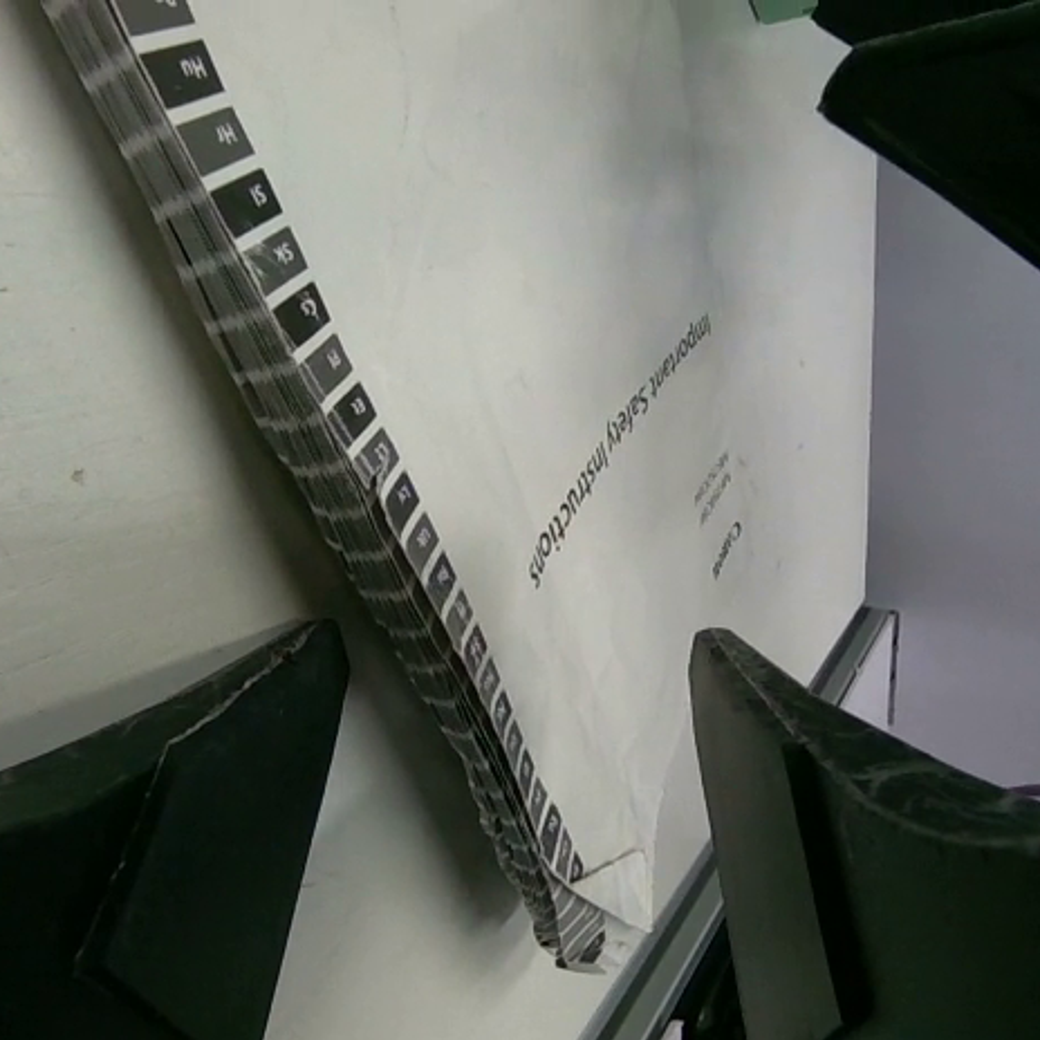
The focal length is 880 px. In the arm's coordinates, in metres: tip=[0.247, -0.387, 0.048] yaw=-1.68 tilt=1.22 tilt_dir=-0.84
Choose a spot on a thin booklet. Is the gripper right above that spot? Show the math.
Thin booklet: pixel (451, 223)
Spot straight below the gripper: (465, 639)
Offset right in the image: about 0.022 m
Offset up in the image: about 0.078 m
Image right, in the arm's axes = (cos(yaw), sin(yaw)) = (cos(-1.68), sin(-1.68)) = (-0.109, -0.994)
Image up, in the arm's axes = (-sin(yaw), cos(yaw)) = (0.994, -0.109)
Move = offset right * image right + offset up * image up = 0.022 * (-0.109, -0.994) + 0.078 * (0.994, -0.109) = (0.075, -0.030) m
Goal = tip + move = (0.247, -0.387) + (0.075, -0.030) = (0.322, -0.417) m
Length of the move = sqrt(0.075^2 + (-0.030)^2) = 0.081 m
Lined up (within 0.02 m)? 0.081 >= 0.02, so no
